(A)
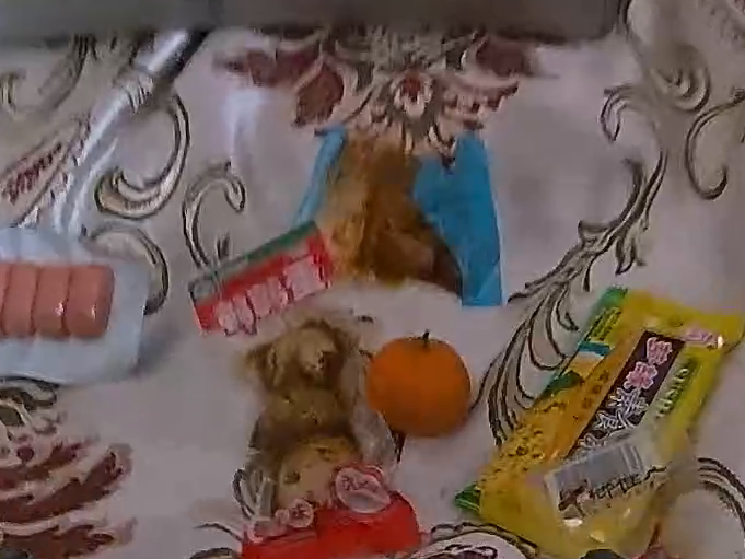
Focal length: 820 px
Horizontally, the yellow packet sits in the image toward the right.
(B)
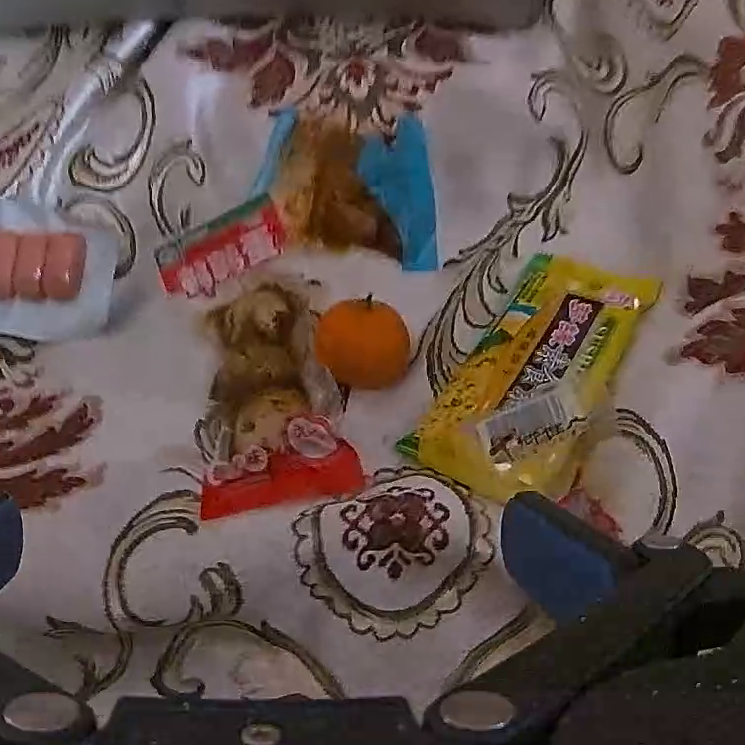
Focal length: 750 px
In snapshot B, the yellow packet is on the right.
